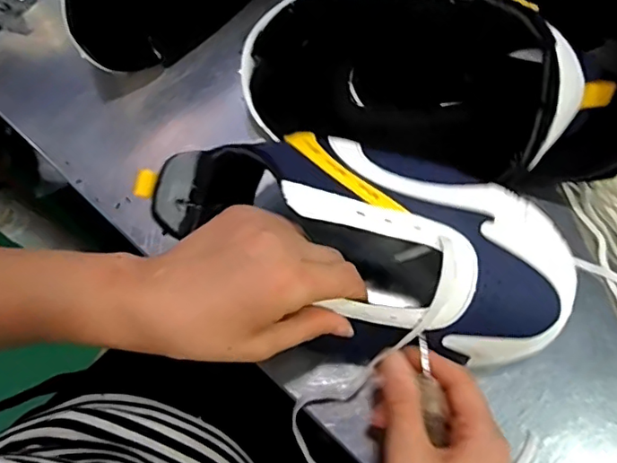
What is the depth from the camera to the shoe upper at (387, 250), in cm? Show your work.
Edges: (150, 197), (572, 310)
Real size across the view ≈ 27.0 cm
Apparent size = √((572 − 150)² + (310 − 197)²) = 437 px
Focal length ≈ 550 px
Distance = focal length × real size / apparent size = 550 × 27.0 / 437 = 34.0 cm
